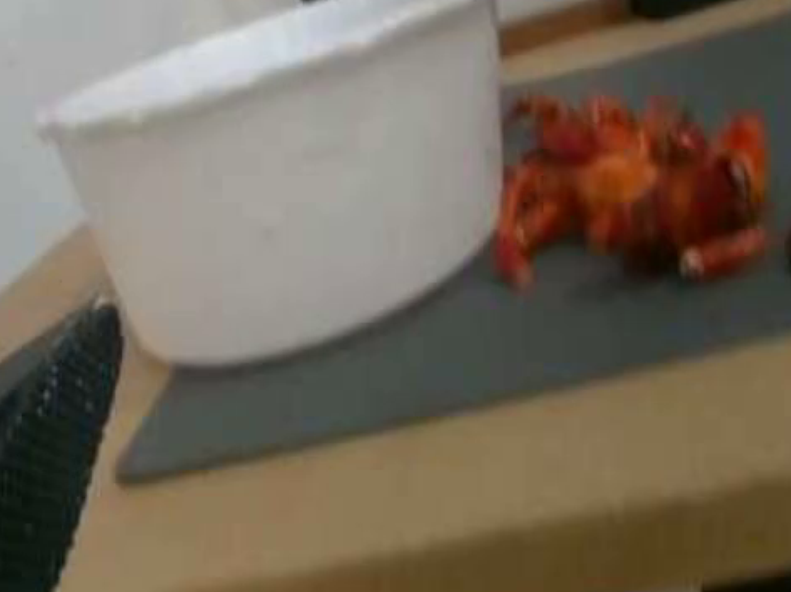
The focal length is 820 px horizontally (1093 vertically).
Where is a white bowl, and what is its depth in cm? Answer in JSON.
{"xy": [285, 176], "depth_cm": 30.2}
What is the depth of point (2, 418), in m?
0.09
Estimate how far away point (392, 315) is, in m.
0.34
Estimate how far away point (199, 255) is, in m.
0.32
